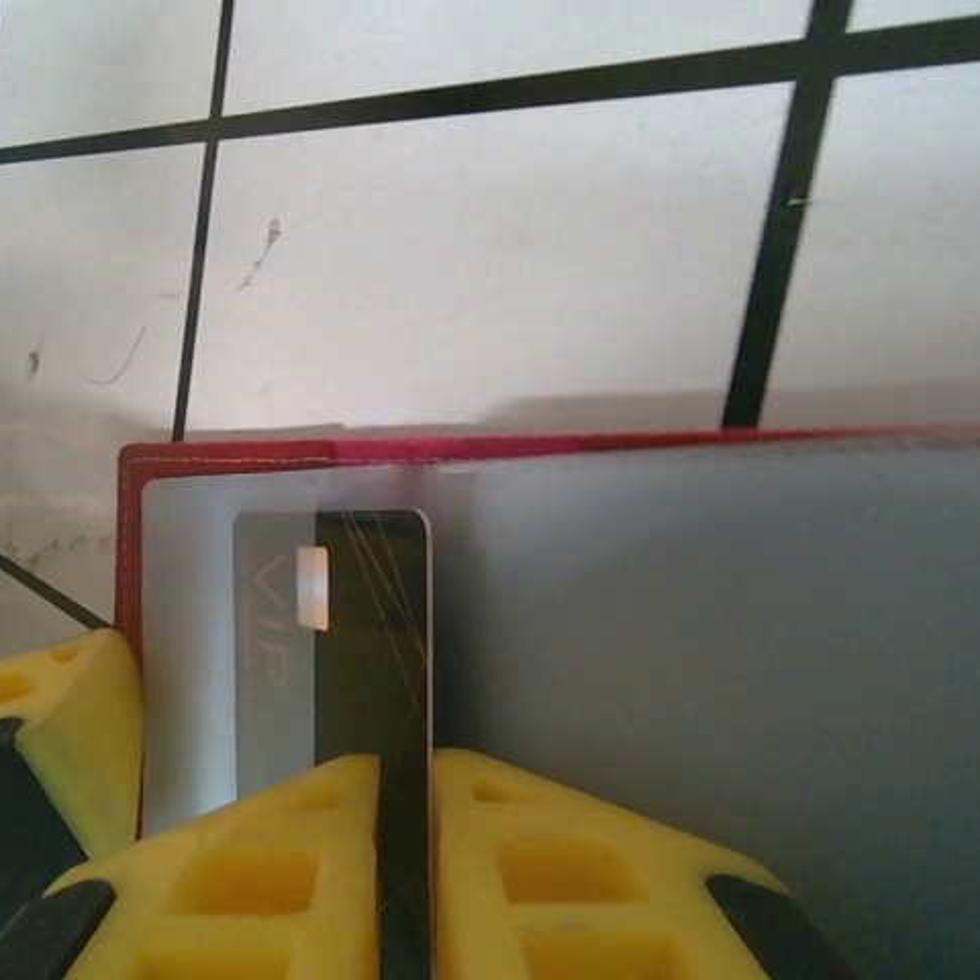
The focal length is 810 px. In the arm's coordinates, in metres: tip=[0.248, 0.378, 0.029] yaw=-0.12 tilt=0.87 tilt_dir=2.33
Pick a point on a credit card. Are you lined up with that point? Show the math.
Credit card: pixel (372, 635)
Spot straight below the gripper: (491, 763)
Gap right in the image ≈ -0.008 m
Gap up in the image ≈ 0.017 m
Image right, in the arm's axes = (cos(yaw), sin(yaw)) = (cos(-0.12), sin(-0.12)) = (0.993, -0.120)
Image up, in the arm's axes = (-sin(yaw), cos(yaw)) = (0.120, 0.993)
Move = gap right * image right + gap up * image up = -0.008 * (0.993, -0.120) + 0.017 * (0.120, 0.993) = (-0.006, 0.018) m
Target = tip + move = (0.248, 0.378) + (-0.006, 0.018) = (0.242, 0.396) m
Distance to move = sqrt((-0.006)^2 + 0.018^2) = 0.019 m
Lined up (within 0.02 m)? 0.019 < 0.02, so yes
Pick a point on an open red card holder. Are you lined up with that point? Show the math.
Open red card holder: pixel (695, 654)
Spot straight below the gripper: (491, 763)
Gap right in the image ≈ 0.030 m
Gap up in the image ≈ 0.017 m
Image right, in the arm's axes = (cos(yaw), sin(yaw)) = (cos(-0.12), sin(-0.12)) = (0.993, -0.120)
Image up, in the arm's axes = (-sin(yaw), cos(yaw)) = (0.120, 0.993)
Move = gap right * image right + gap up * image up = 0.030 * (0.993, -0.120) + 0.017 * (0.120, 0.993) = (0.032, 0.013) m
Target = tip + move = (0.248, 0.378) + (0.032, 0.013) = (0.280, 0.391) m
Distance to move = sqrt(0.032^2 + 0.013^2) = 0.035 m
Lined up (within 0.02 m)? 0.035 >= 0.02, so no
